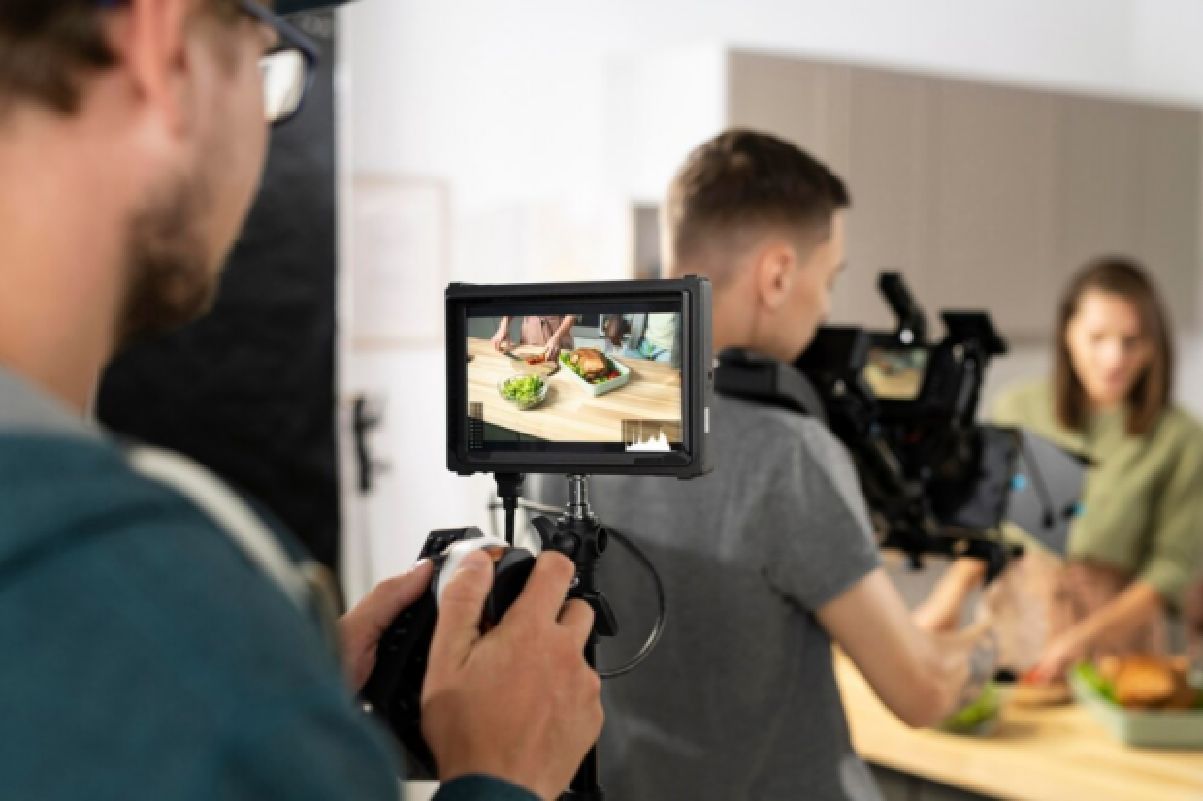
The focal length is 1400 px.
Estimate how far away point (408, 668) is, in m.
0.62
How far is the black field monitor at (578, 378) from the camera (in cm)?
69.9
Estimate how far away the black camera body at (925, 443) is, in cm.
125.5
